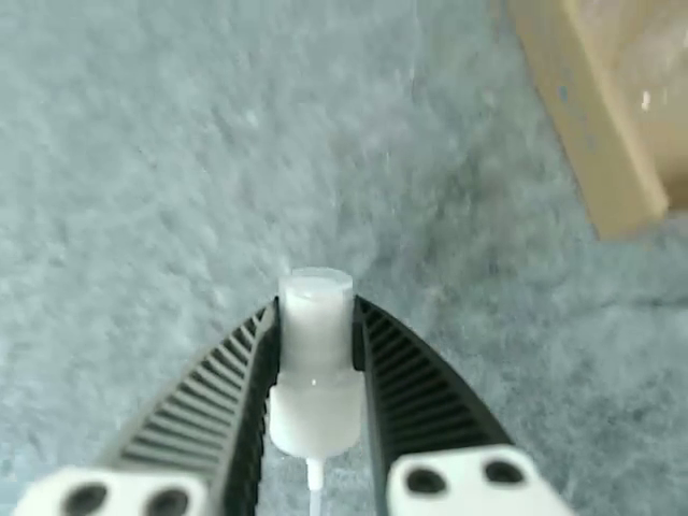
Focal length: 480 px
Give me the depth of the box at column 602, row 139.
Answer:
18.0 centimeters
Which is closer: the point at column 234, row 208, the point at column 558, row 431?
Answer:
The point at column 558, row 431
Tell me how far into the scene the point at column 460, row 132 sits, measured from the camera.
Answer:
22.2 centimeters
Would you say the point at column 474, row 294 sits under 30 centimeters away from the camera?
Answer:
Yes
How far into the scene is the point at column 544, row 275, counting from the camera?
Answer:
20.8 centimeters
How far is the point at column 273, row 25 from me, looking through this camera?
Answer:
24.6 centimeters
